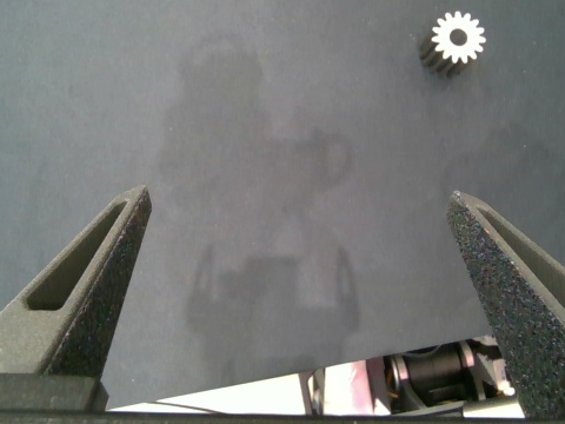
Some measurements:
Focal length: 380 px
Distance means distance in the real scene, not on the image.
As the crow flies, the spot at pixel (x=30, y=118) to the spot at pixel (x=463, y=28) is 36 cm.
As the crow flies, the spot at pixel (x=345, y=130) to the spot at pixel (x=349, y=269) is 11 cm.
As the crow flies, the spot at pixel (x=133, y=345) to the spot at pixel (x=266, y=266) is 12 cm.
